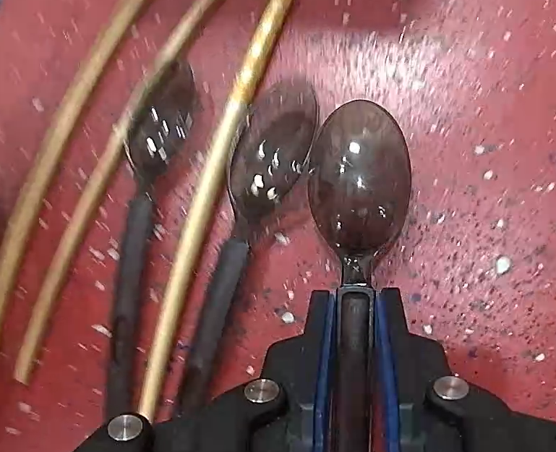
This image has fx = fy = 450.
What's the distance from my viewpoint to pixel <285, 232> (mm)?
About 151mm
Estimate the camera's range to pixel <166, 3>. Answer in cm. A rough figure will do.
About 21cm
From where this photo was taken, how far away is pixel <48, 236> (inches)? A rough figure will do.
About 7in
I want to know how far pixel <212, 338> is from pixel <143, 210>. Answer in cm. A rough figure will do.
About 6cm
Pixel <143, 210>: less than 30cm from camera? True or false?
True
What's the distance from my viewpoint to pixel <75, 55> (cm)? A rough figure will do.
About 22cm
